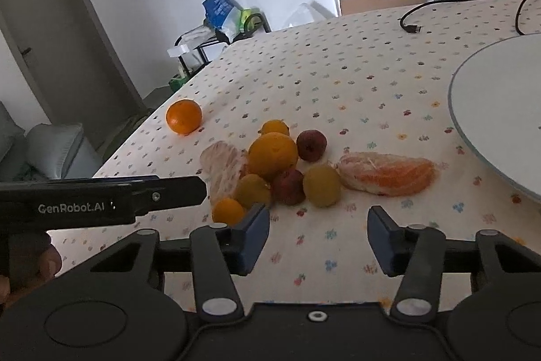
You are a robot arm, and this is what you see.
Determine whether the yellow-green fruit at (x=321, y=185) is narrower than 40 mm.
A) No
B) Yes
B) Yes
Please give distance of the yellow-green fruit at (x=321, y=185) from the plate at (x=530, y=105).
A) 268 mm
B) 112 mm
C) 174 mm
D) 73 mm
C) 174 mm
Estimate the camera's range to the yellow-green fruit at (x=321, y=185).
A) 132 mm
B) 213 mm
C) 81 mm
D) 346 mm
B) 213 mm
